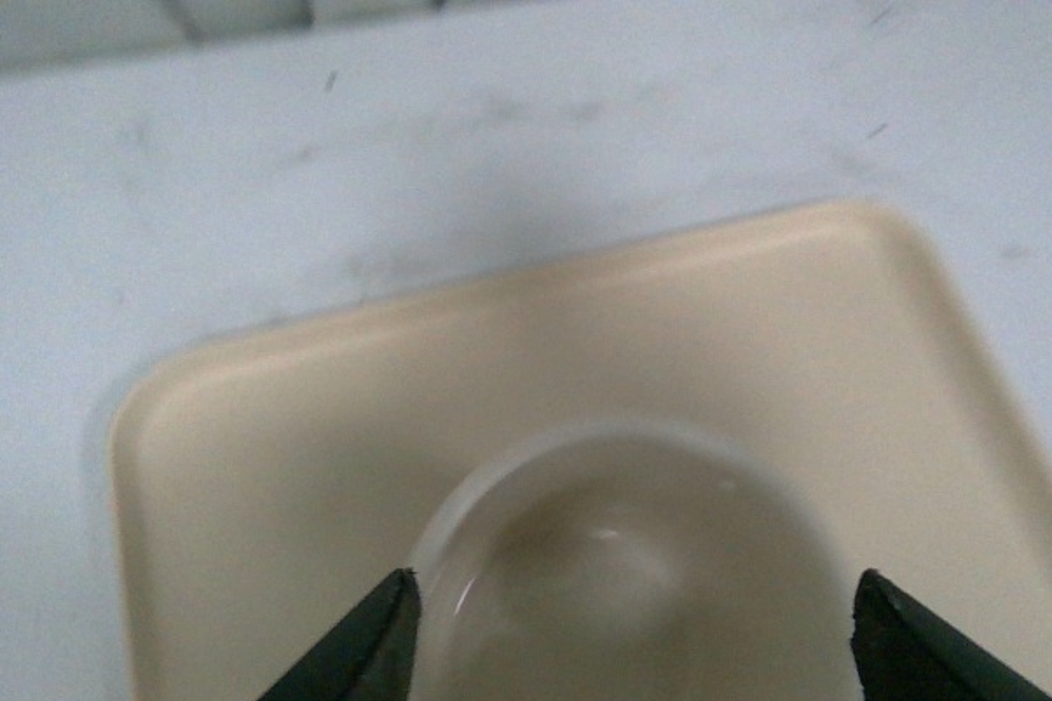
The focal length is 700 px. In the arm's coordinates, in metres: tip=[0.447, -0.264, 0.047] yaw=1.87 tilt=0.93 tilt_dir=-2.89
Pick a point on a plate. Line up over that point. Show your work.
Plate: pixel (264, 454)
Spot straight below the gripper: (551, 655)
Gap right in the image ≈ -0.096 m
Gap up in the image ≈ 0.061 m
Image right, in the arm's axes = (cos(yaw), sin(yaw)) = (cos(1.87), sin(1.87)) = (-0.295, 0.956)
Image up, in the arm's axes = (-sin(yaw), cos(yaw)) = (-0.956, -0.295)
Move = gap right × image right + gap up × image up = -0.096 × (-0.295, 0.956) + 0.061 × (-0.956, -0.295) = (-0.030, -0.110) m
New position = tip + move = (0.447, -0.264) + (-0.030, -0.110) = (0.417, -0.374) m
Distance to move = √((-0.030)² + (-0.110)²) = 0.114 m
Lined up to begin with (within 0.02 m)? 0.114 ≥ 0.02, so no
